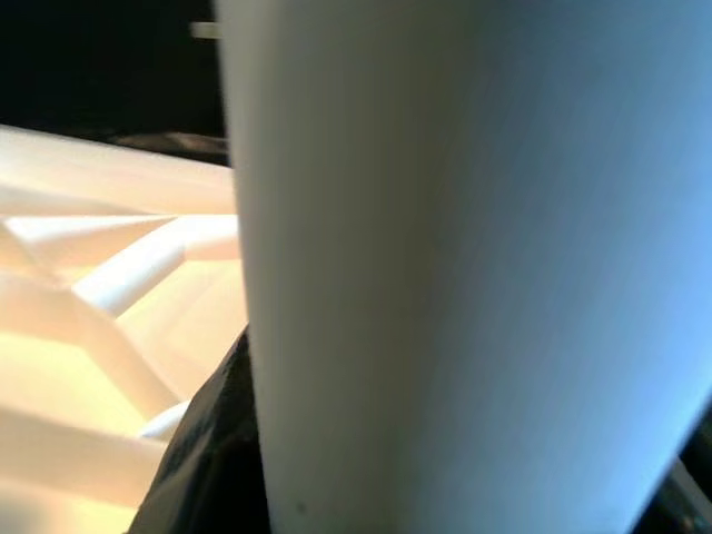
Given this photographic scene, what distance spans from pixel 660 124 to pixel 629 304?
2.0 centimetres

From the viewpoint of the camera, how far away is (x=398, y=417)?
2.27 inches

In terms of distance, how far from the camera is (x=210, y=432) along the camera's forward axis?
6.3 centimetres

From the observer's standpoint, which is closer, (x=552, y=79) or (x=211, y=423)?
(x=552, y=79)

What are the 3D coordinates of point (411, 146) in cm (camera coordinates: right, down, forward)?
(0.6, -1.2, 4.7)

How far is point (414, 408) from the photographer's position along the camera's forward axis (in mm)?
57

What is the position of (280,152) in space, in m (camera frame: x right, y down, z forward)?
(-0.008, -0.012, 0.049)

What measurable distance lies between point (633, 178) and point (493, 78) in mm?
18

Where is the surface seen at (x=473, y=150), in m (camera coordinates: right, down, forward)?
(0.012, -0.011, 0.046)

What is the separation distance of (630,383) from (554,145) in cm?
3.2

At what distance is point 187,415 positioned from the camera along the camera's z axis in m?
0.069

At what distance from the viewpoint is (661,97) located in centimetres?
4.4

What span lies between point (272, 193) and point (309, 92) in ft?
0.040

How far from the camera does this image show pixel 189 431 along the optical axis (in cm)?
6.5

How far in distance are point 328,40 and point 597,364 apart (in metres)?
0.048

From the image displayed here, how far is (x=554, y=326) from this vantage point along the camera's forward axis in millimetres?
52

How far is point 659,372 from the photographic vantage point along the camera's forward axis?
0.056 metres

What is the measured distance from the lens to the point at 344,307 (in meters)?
0.055
